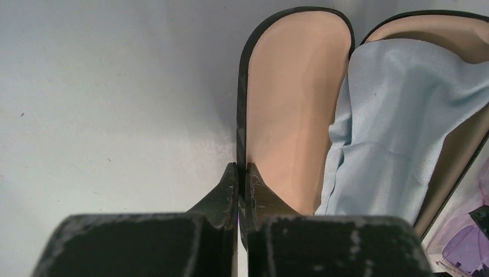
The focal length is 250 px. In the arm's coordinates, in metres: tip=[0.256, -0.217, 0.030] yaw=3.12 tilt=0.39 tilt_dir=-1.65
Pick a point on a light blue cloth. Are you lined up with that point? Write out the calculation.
Light blue cloth: pixel (413, 92)
Spot straight below the gripper: (242, 150)
Gap right in the picture ≈ 0.084 m
Gap up in the picture ≈ 0.049 m
Picture right, in the arm's axes = (cos(yaw), sin(yaw)) = (cos(3.12), sin(3.12)) = (-1.000, 0.022)
Picture up, in the arm's axes = (-sin(yaw), cos(yaw)) = (-0.022, -1.000)
Move = gap right · picture right + gap up · picture up = 0.084 · (-1.000, 0.022) + 0.049 · (-0.022, -1.000) = (-0.085, -0.047) m
New position = tip + move = (0.256, -0.217) + (-0.085, -0.047) = (0.171, -0.264) m
Length of the move = √((-0.085)² + (-0.047)²) = 0.097 m
Lined up (within 0.02 m)? 0.097 ≥ 0.02, so no
